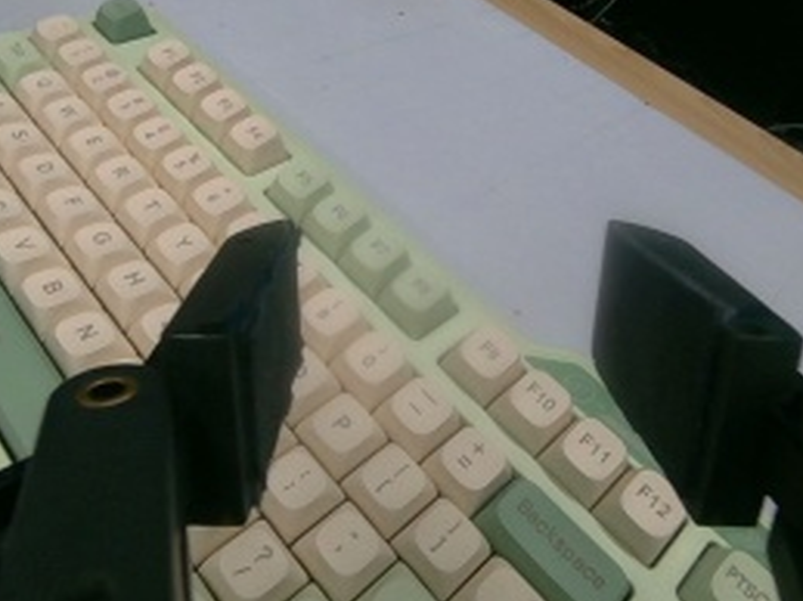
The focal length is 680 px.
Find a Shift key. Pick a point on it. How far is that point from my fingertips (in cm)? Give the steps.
Where the fingertips would meet: at (448, 293), depth ~ 11.2 cm
Shift key: at (534, 537), depth ~ 16.0 cm
Ahead = object depth - fingertip depth = 16.0 - 11.2 = 4.8 cm
Right of the fingertips ~ 2.4 cm
Down from the fingertips ~ 6.1 cm
Total distance = sqrt(ahead**2 + right**2 + down**2) = sqrt(4.8**2 + 2.4**2 + 6.1**2) = 8.1 cm
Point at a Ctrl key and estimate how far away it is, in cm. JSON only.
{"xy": [727, 587], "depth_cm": 15.8}
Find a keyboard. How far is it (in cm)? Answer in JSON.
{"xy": [32, 165], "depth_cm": 21.5}
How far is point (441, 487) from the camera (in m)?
0.170
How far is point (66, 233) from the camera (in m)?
0.202
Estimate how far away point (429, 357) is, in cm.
19.7
